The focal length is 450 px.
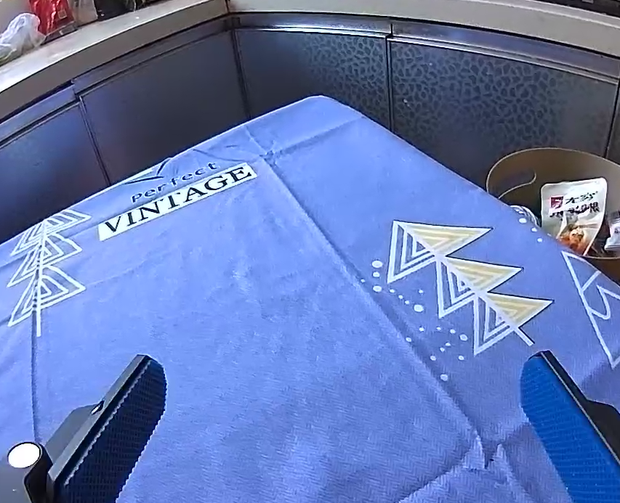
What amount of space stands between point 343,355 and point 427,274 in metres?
0.089

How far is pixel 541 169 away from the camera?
50.0 cm

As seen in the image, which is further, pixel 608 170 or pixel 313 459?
pixel 608 170

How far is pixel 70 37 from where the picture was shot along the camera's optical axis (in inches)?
32.83

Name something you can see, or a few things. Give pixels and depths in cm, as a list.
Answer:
- blue tablecloth [266,316]: 31.2 cm
- kitchen counter [484,3]: 51.6 cm
- tan round bin [513,178]: 50.0 cm

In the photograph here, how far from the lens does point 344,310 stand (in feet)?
1.005

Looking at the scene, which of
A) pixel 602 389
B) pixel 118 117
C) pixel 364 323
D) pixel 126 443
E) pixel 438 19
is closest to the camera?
pixel 126 443

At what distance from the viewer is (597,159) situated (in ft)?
1.522

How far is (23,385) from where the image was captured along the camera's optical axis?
11.25 inches

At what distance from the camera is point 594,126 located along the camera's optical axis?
52.4cm

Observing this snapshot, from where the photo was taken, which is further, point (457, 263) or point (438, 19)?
point (438, 19)

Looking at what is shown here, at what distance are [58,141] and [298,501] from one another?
70.8 cm

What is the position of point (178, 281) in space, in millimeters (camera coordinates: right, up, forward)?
(-106, -25, 350)

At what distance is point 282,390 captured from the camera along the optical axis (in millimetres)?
268

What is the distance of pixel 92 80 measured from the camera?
686mm

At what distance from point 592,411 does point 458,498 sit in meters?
0.160

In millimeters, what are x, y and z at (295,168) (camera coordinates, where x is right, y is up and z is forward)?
(-15, 83, 445)

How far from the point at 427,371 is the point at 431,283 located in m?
0.074
